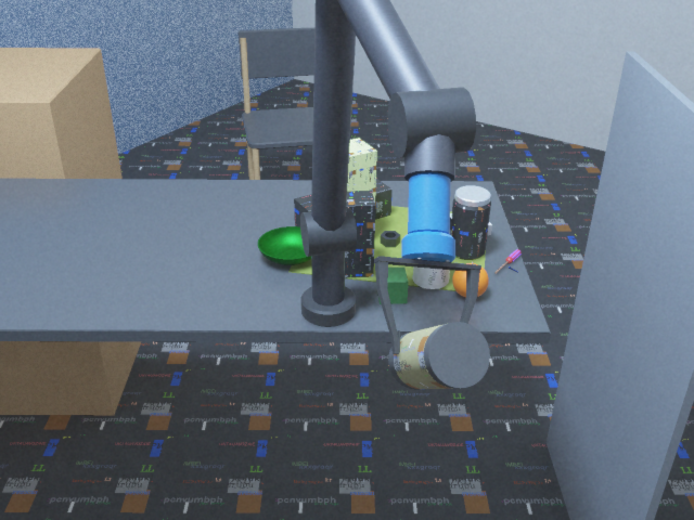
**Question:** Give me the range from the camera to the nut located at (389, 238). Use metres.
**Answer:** 1.63

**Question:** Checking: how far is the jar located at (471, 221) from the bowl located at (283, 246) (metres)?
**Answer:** 0.40

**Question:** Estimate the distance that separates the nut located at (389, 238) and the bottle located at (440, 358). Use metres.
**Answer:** 0.88

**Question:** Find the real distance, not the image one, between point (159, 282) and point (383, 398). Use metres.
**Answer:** 1.28

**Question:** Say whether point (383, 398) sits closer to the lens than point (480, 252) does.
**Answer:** No.

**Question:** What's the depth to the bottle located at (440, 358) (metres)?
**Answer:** 0.77

